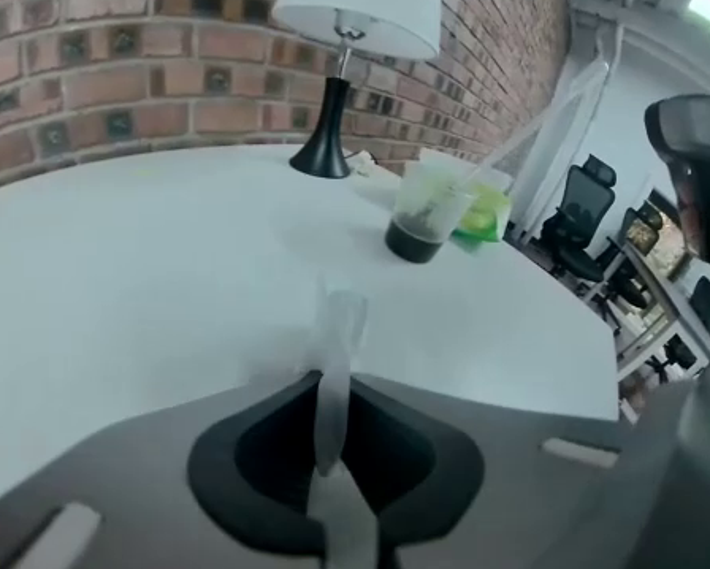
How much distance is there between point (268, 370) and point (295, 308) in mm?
44

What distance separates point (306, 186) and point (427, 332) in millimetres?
221

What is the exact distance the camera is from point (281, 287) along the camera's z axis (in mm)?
154

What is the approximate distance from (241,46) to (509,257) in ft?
1.618

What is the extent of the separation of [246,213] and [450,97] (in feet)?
2.787

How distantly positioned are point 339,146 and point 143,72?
30.5cm

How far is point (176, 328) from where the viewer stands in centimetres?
11.1

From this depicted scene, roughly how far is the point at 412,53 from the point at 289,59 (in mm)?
220

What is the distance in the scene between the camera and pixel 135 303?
10.9 centimetres

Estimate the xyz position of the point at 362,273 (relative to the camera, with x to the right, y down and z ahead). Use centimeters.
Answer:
(0.6, -0.9, 18.8)

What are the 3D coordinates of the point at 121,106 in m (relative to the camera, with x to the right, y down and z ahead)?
(-0.312, -0.234, 0.177)

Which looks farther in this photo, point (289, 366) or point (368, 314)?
point (368, 314)

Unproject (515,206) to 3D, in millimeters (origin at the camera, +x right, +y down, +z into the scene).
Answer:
(1895, -847, 2464)

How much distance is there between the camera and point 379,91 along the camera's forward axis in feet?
1.512

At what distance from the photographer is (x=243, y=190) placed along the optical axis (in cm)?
23.0

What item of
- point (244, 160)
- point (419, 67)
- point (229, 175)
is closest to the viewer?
point (229, 175)

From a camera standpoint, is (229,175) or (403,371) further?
(229,175)

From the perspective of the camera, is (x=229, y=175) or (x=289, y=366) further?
(x=229, y=175)

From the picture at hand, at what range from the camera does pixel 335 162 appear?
312 millimetres

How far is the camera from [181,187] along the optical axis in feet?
0.668

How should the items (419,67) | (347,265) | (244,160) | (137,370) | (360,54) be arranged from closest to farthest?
(137,370) < (347,265) < (244,160) < (360,54) < (419,67)

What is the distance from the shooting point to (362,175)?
0.357 meters

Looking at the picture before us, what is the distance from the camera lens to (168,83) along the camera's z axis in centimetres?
20.1
